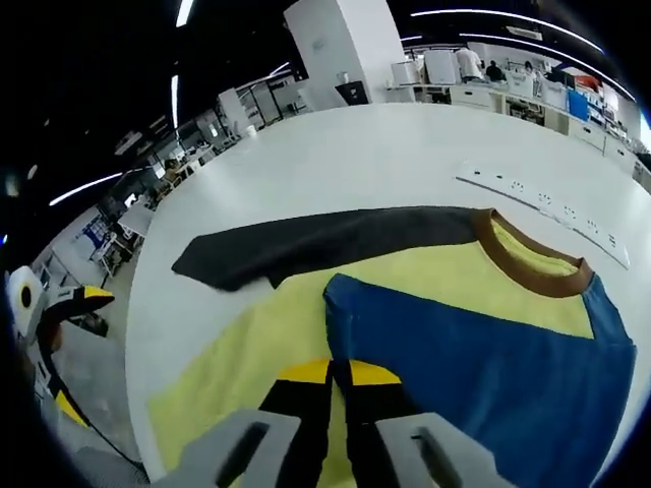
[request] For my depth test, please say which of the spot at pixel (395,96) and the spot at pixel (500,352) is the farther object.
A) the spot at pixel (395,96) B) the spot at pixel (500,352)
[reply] A) the spot at pixel (395,96)
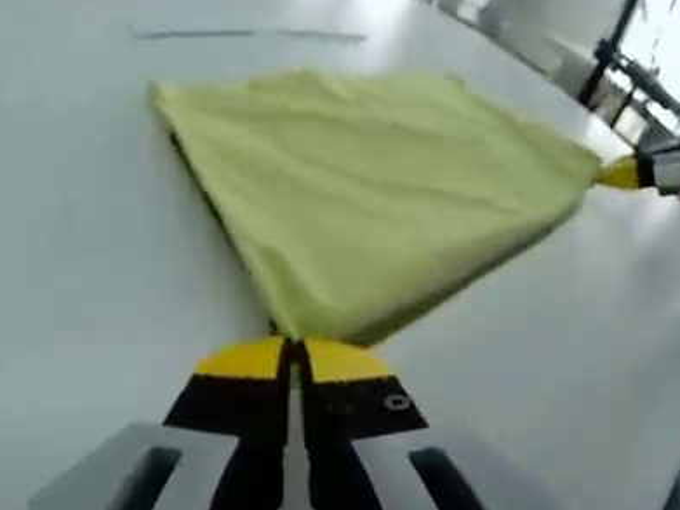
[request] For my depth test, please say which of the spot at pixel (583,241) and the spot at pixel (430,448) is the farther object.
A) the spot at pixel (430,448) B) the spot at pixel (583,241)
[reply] B) the spot at pixel (583,241)
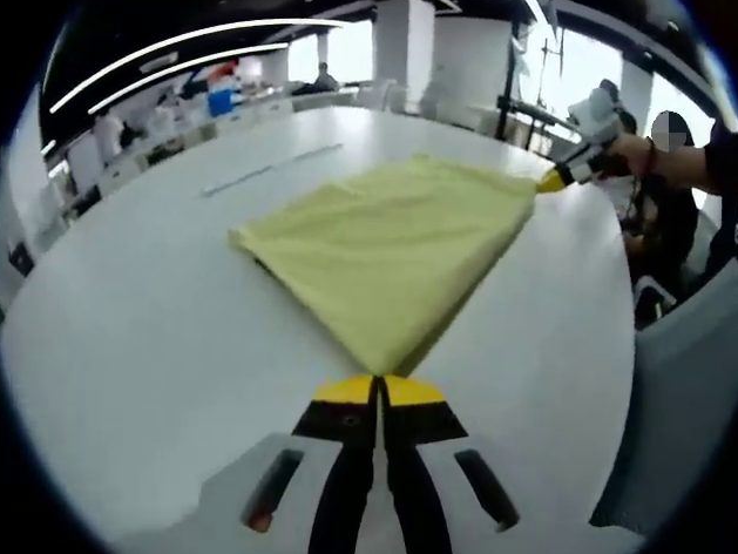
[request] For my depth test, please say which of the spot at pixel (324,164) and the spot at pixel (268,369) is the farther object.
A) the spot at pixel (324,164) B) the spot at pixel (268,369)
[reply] A) the spot at pixel (324,164)
